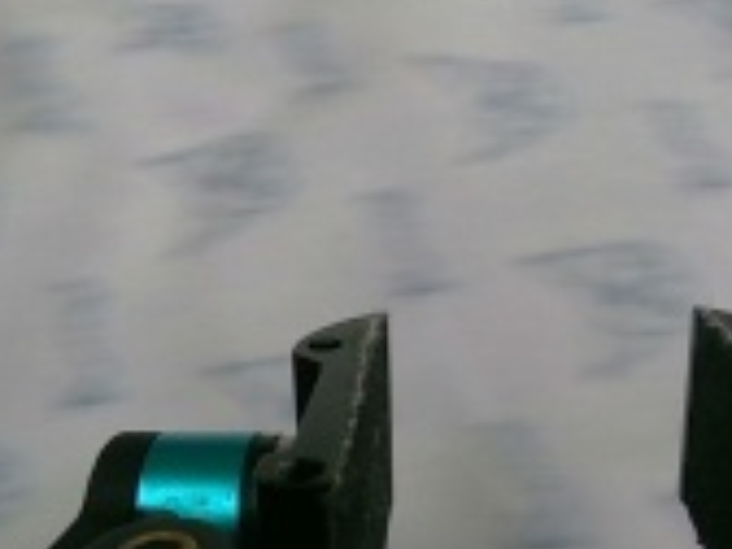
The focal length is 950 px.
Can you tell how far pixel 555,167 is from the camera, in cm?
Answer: 19.2 centimeters
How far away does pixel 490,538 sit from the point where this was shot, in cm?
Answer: 14.8 centimeters
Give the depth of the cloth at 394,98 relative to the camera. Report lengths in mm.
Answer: 207 millimeters
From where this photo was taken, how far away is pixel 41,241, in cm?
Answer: 19.2 centimeters
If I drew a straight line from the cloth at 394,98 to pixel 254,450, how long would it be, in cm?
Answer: 13.6 centimeters
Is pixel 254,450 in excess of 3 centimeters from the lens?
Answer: yes
